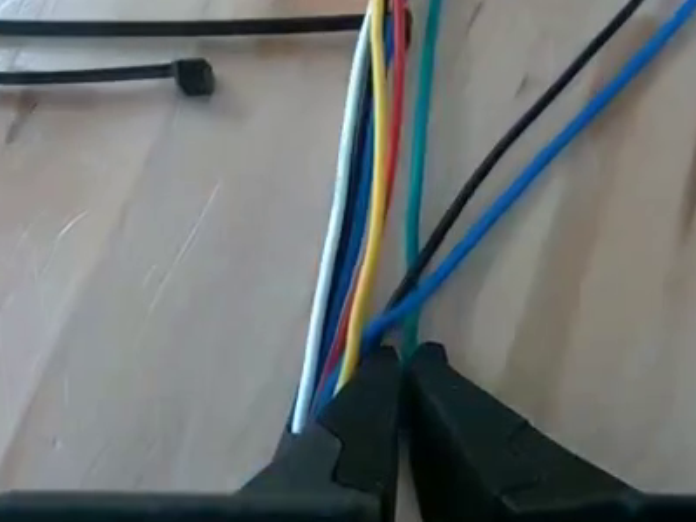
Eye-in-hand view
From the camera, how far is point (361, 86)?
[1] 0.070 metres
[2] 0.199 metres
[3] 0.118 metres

3

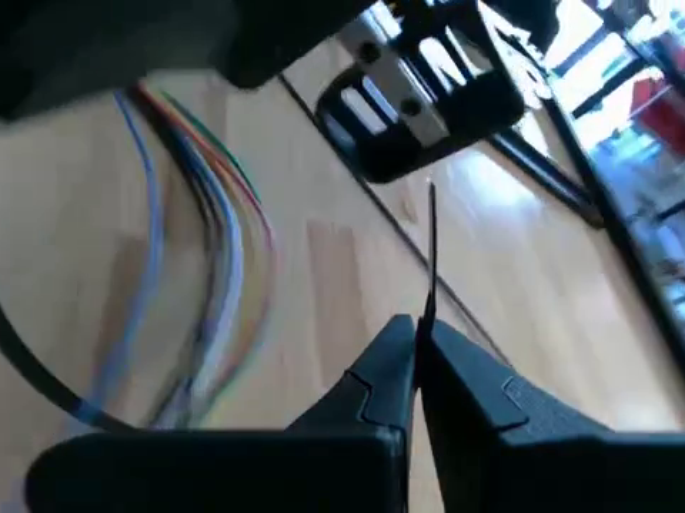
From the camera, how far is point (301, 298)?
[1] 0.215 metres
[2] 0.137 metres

1

